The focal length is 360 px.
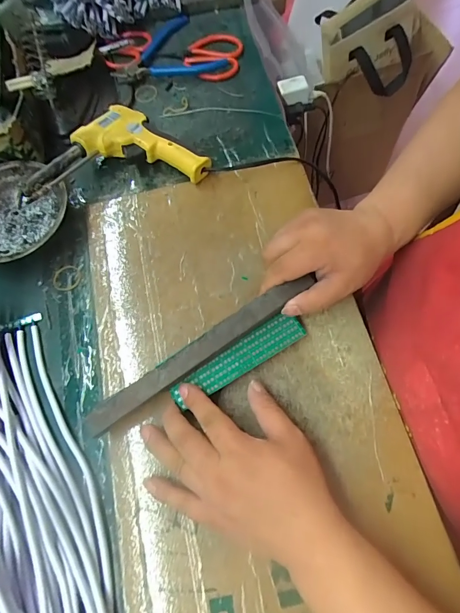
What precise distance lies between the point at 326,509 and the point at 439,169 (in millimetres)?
302

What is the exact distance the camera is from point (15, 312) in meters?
0.38

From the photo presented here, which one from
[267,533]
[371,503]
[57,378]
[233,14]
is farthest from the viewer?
[233,14]

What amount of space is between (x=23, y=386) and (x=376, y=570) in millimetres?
334

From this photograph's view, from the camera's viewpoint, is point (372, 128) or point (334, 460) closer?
point (334, 460)

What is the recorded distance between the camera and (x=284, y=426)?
290 mm

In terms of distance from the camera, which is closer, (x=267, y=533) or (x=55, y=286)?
(x=267, y=533)

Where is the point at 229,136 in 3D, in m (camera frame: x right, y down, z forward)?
(0.000, -0.211, 0.448)

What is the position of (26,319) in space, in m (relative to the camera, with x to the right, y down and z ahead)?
(-0.214, 0.014, 0.379)

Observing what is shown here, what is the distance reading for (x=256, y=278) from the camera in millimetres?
374

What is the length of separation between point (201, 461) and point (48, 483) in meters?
0.15

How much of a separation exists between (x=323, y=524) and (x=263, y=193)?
330 millimetres

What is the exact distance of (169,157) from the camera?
422mm

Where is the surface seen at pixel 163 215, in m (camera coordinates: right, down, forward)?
(-0.076, -0.104, 0.413)

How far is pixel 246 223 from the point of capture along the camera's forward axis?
40.2 centimetres

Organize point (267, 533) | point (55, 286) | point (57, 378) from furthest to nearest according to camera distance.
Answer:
point (55, 286)
point (57, 378)
point (267, 533)

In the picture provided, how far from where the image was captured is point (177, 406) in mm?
319

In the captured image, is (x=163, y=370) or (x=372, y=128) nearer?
(x=163, y=370)

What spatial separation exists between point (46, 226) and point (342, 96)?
2.620ft

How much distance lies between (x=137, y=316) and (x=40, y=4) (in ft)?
1.83

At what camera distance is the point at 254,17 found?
0.53 m

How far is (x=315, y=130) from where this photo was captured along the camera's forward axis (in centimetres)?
69.5

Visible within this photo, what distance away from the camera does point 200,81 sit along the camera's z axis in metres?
0.48
